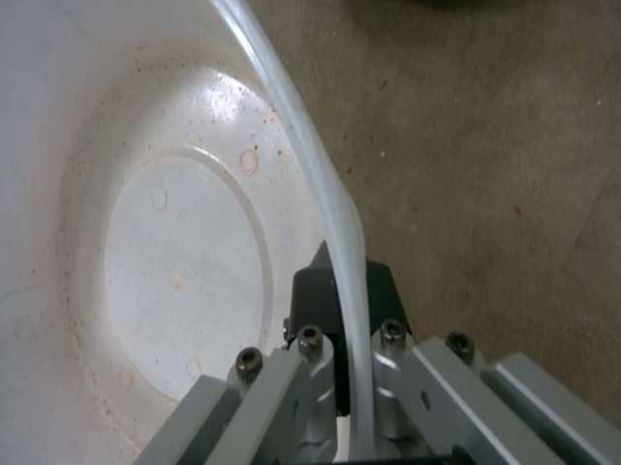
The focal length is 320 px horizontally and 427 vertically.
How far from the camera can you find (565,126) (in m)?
0.589

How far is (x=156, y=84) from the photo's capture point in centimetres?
17.4

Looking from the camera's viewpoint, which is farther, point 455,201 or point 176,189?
point 455,201

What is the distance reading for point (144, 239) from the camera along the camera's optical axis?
0.191 m

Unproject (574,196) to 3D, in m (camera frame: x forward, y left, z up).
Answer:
(0.588, -0.495, 0.055)

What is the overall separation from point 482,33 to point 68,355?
0.761 metres

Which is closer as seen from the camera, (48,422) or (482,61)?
(48,422)

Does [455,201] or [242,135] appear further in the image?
[455,201]

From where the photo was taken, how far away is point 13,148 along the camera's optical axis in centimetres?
16.3

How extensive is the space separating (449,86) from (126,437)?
2.323ft

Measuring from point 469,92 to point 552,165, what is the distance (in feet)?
0.616

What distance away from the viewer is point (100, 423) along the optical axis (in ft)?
0.626

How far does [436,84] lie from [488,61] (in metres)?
0.100

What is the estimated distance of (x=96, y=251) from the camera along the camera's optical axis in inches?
7.68

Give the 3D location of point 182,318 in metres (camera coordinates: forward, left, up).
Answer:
(0.190, 0.077, -0.038)

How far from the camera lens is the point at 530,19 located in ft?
1.978

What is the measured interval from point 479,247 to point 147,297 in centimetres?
64.8

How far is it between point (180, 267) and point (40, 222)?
8.2 centimetres

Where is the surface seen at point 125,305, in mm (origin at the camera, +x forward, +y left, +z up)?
(197, 116, -33)

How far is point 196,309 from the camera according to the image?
7.38 inches

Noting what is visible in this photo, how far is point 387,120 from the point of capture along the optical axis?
2.378 ft
